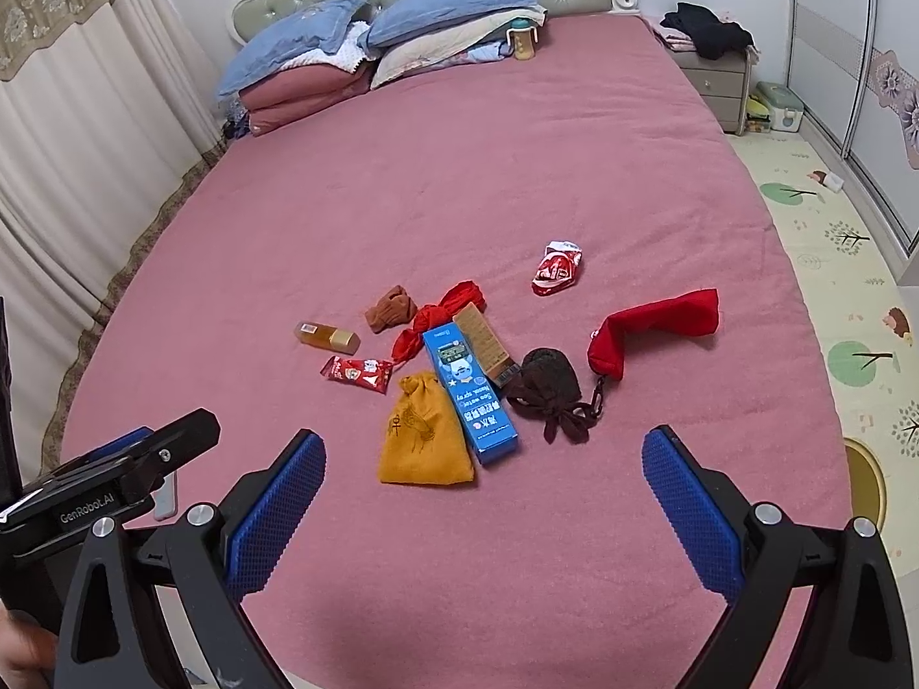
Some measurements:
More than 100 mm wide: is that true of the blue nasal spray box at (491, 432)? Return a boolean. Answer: false
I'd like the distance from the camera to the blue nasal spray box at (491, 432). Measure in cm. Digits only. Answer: 40.6
